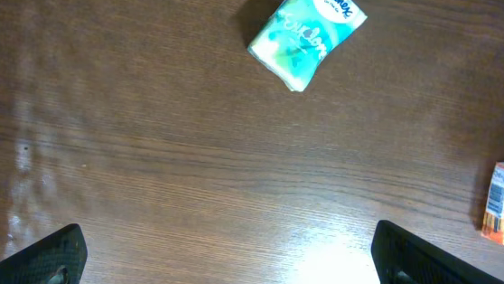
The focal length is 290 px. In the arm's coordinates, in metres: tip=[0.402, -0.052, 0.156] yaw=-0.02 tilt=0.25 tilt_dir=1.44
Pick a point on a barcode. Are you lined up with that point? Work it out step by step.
Barcode: at (496, 201)
Going straight down, the gripper lands at: (225, 134)
Error right in the image ~ 0.253 m
Error up in the image ~ -0.061 m
Image right, in the arm's axes = (cos(yaw), sin(yaw)) = (cos(-0.02), sin(-0.02)) = (1.000, -0.020)
Image up, in the arm's axes = (-sin(yaw), cos(yaw)) = (0.020, 1.000)
Move = error right * image right + error up * image up = 0.253 * (1.000, -0.020) + (-0.061) * (0.020, 1.000) = (0.252, -0.066) m
Goal = tip + move = (0.402, -0.052) + (0.252, -0.066) = (0.654, -0.118) m
Length of the move = sqrt(0.252**2 + (-0.066)**2) = 0.260 m
Lined up (within 0.02 m)? 0.260 >= 0.02, so no
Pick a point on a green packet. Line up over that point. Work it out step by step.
Green packet: at (317, 17)
Going straight down, the gripper lands at: (225, 134)
Error right in the image ~ 0.065 m
Error up in the image ~ 0.092 m
Image right, in the arm's axes = (cos(yaw), sin(yaw)) = (cos(-0.02), sin(-0.02)) = (1.000, -0.020)
Image up, in the arm's axes = (-sin(yaw), cos(yaw)) = (0.020, 1.000)
Move = error right * image right + error up * image up = 0.065 * (1.000, -0.020) + 0.092 * (0.020, 1.000) = (0.067, 0.091) m
Goal = tip + move = (0.402, -0.052) + (0.067, 0.091) = (0.469, 0.039) m
Length of the move = sqrt(0.067**2 + 0.091**2) = 0.113 m
Lined up to begin with (within 0.02 m)? 0.113 >= 0.02, so no
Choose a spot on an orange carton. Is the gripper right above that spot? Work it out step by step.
Orange carton: at (499, 230)
Going straight down, the gripper lands at: (225, 134)
Error right in the image ~ 0.254 m
Error up in the image ~ -0.086 m
Image right, in the arm's axes = (cos(yaw), sin(yaw)) = (cos(-0.02), sin(-0.02)) = (1.000, -0.020)
Image up, in the arm's axes = (-sin(yaw), cos(yaw)) = (0.020, 1.000)
Move = error right * image right + error up * image up = 0.254 * (1.000, -0.020) + (-0.086) * (0.020, 1.000) = (0.252, -0.091) m
Goal = tip + move = (0.402, -0.052) + (0.252, -0.091) = (0.654, -0.143) m
Length of the move = sqrt(0.252**2 + (-0.091)**2) = 0.268 m
Lined up (within 0.02 m)? 0.268 >= 0.02, so no
